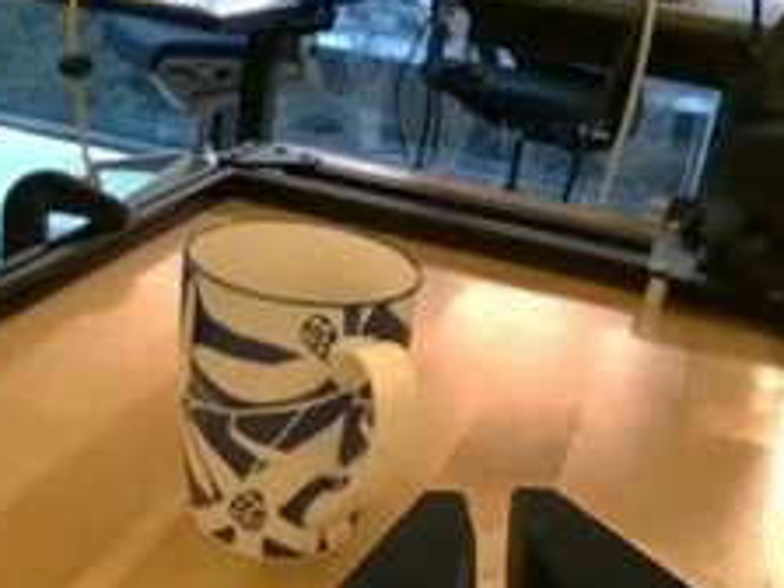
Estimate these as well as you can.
Input: What's the physical length of the cup (m)? Round it. Number only.
Output: 0.12
Input: Does the cup stretch wider than 0.04 metres?
Output: Yep.
Input: Along the viewing direction, how far away is the cup (m)? Round it. Number only.
Output: 0.40
